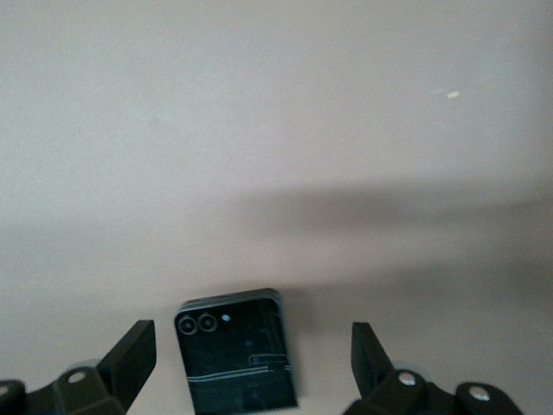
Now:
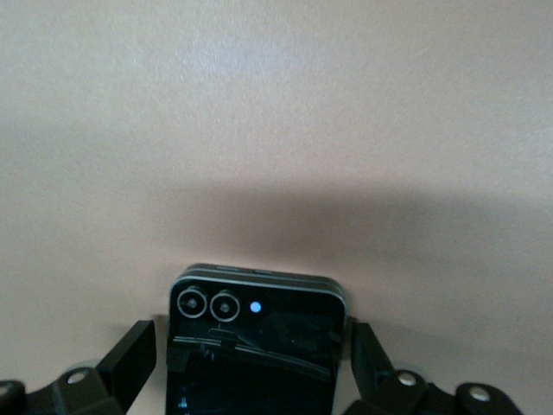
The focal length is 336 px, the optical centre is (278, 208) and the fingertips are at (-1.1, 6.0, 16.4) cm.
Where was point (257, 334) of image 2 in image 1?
[232, 334]
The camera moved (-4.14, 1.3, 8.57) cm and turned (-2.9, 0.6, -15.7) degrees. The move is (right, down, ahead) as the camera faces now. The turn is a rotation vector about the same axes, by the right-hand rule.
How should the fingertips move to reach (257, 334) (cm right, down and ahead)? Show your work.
Match in image 1: (232, 334)
Lens distortion: small
Corrected for the turn = (232, 334) rotated by (2.9, -0.6, 15.7) degrees = (200, 298)
Parallax in x = 200 - 257 = -57 px
Pixels from centre = 200 - 278 = -78 px
Depth = (focal length * move right - pixels from centre * move ahead) / parallax = (336 * (-4.14) - (-78) * 8.57) / (-57) = (-1391.04 - (-668.46)) / (-57) = -722.58 / (-57) = 12.7 cm
Right of the camera = (x - centre x) * depth / focal length = (257 - 278) * 12.7 / 336 = -0.8 cm
Down from the camera = (y - centre y) * depth / focal length = (334 - 208) * 12.7 / 336 = 4.8 cm
Offset = (right, down, depth) - fingertips = (-0.8, 4.8, 12.7) - (-1.1, 6.0, 16.4) = (0.3, -1.2, -3.7) cm
Between the fingers? maybe
